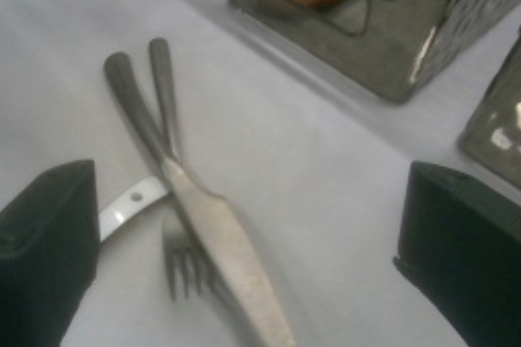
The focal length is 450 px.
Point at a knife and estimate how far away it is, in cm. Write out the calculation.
Pixel: (210, 216)
Endpoints: (195, 235), (233, 212)
Size in pixels = sqrt((233 - 195)**2 + (235 - 212)**2) = 44 px
True size ~ 2.1 cm
Depth = focal length * true size / size in pixels = 450 * 2.1 / 44 = 21.5 cm
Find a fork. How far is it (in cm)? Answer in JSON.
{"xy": [185, 259], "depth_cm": 20.9}
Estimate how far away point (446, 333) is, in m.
0.187
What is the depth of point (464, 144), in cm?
23.6
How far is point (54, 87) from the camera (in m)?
0.287
